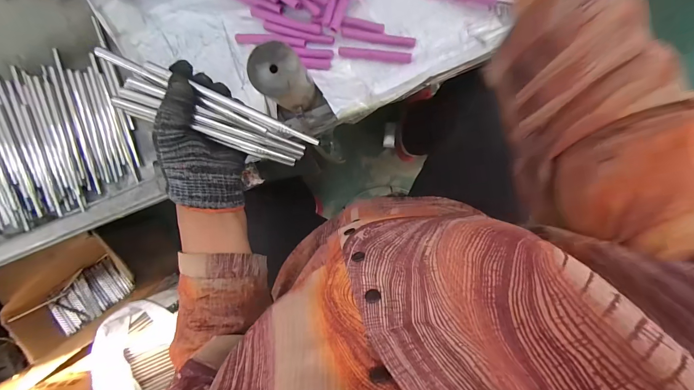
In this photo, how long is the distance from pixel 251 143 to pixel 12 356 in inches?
67.33

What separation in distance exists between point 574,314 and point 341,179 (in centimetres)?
88.0

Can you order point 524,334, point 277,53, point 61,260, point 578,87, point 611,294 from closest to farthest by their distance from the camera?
point 611,294 → point 524,334 → point 578,87 → point 277,53 → point 61,260

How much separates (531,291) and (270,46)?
33.9 centimetres

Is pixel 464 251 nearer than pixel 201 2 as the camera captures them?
Yes

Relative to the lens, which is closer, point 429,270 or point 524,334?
point 524,334

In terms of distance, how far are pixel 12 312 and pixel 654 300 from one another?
1594 mm

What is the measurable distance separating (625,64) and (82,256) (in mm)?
1517

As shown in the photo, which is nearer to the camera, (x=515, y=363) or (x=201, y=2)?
(x=515, y=363)

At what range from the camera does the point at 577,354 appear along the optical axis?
0.155 metres

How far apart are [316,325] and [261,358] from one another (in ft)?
0.167

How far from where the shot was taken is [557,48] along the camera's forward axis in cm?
23.1

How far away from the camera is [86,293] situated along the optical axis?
1.173 meters

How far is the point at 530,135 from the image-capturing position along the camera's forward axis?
266 mm

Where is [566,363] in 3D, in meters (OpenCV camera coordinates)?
(0.113, 0.087, 0.155)

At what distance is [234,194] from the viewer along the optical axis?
324 mm

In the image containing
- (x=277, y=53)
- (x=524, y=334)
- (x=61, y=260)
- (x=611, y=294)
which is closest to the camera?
(x=611, y=294)

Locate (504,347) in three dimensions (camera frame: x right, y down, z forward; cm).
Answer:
(9.2, 8.9, 17.7)

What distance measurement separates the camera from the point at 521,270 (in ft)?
0.659

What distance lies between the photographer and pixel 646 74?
21.3 centimetres

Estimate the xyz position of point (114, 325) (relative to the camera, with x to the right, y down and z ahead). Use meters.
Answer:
(-0.609, 0.341, 0.789)

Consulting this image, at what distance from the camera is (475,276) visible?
217 mm

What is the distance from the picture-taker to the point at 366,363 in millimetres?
199
